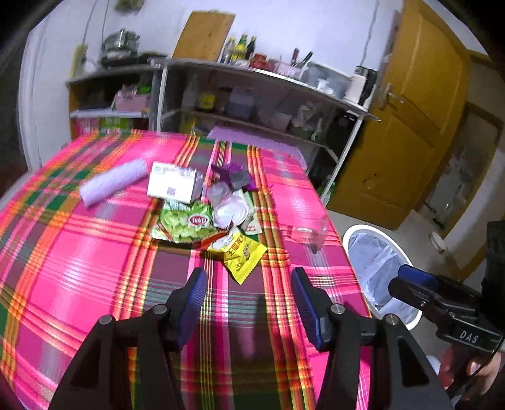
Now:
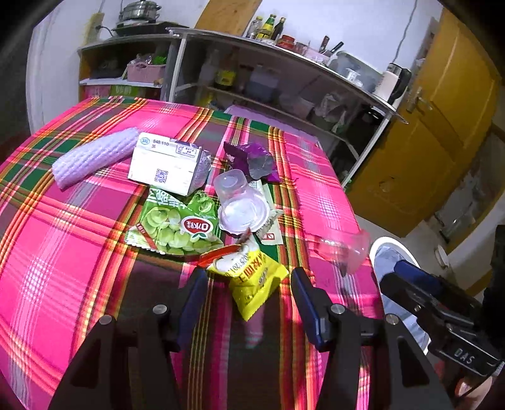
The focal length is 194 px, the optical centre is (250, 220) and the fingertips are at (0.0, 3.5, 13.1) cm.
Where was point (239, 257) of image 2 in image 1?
[227, 238]
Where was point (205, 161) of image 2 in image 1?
[199, 179]
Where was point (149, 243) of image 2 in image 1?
[167, 236]
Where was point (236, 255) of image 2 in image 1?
[225, 237]
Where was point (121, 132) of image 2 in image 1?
[131, 163]
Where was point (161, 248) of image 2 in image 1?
[176, 239]
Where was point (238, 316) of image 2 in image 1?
[233, 280]
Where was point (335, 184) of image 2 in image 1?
[306, 186]
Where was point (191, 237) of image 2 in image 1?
[195, 228]
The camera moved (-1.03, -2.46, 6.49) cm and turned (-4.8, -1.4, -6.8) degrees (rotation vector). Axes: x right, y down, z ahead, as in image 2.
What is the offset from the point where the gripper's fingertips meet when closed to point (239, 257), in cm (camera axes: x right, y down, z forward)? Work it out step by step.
In image 1: (227, 238)
Lens distortion: small
Without the rotation = (227, 238) rotated by (4.8, 1.4, 6.8) degrees = (231, 219)
Shift in y = 219 - 257 = -38 px
Pixels from centre = 219 - 220 = -1 px
Depth = (focal length · move down - pixels from centre · move ahead) / shift = (194 · (-2.46) - (-1) · 6.49) / (-38) = (-477.24 - (-6.49)) / (-38) = -470.75 / (-38) = 12.4 cm
Right of the camera = (x - centre x) · depth / focal length = (239 - 250) · 12.4 / 194 = -0.7 cm
Down from the camera = (y - centre y) · depth / focal length = (257 - 220) · 12.4 / 194 = 2.4 cm
From the fingertips = (right, down, depth) - fingertips = (-0.7, 2.4, 12.4) - (0.0, 3.5, 13.1) = (-0.7, -1.1, -0.7) cm
Between the fingers? maybe
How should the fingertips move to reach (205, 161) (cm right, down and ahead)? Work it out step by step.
In image 1: (199, 179)
Lens distortion: small
Without the rotation = (199, 179) rotated by (4.8, 1.4, 6.8) degrees = (209, 156)
Shift in y = 156 - 161 = -5 px, too small to triangulate
Depth ≈ 13.7 cm
Right of the camera ≈ -3.3 cm
Down from the camera ≈ -4.4 cm
From the fingertips = (right, down, depth) - fingertips = (-3.3, -4.4, 13.7) - (0.0, 3.5, 13.1) = (-3.3, -7.9, 0.6) cm
Between the fingers? no
